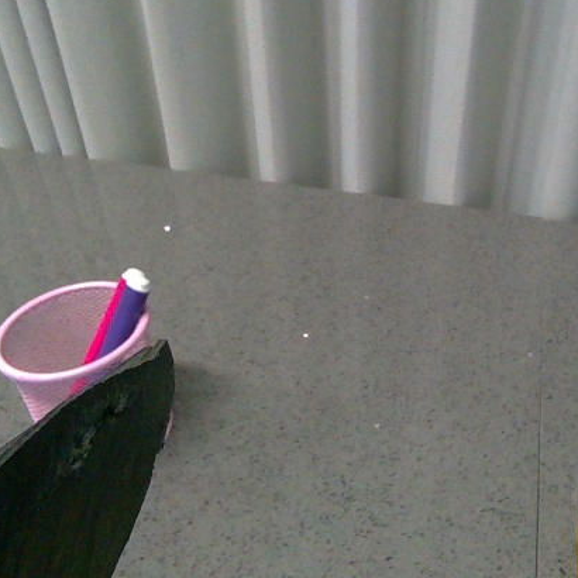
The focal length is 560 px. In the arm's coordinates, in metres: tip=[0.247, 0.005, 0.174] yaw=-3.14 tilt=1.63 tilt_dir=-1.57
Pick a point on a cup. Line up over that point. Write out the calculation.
Cup: pixel (66, 353)
Going straight down, the gripper lands: below the picture
Error right in the picture ≈ -0.210 m
Error up in the picture ≈ 0.223 m
Picture right, in the arm's axes = (cos(yaw), sin(yaw)) = (cos(-3.14), sin(-3.14)) = (-1.000, -0.002)
Picture up, in the arm's axes = (-sin(yaw), cos(yaw)) = (0.002, -1.000)
Move = error right × picture right + error up × picture up = -0.210 × (-1.000, -0.002) + 0.223 × (0.002, -1.000) = (0.210, -0.223) m
Goal = tip + move = (0.247, 0.005) + (0.210, -0.223) = (0.457, -0.218) m
Length of the move = √(0.210² + (-0.223)²) = 0.306 m
Lined up before moving (within 0.02 m)? 0.306 ≥ 0.02, so no
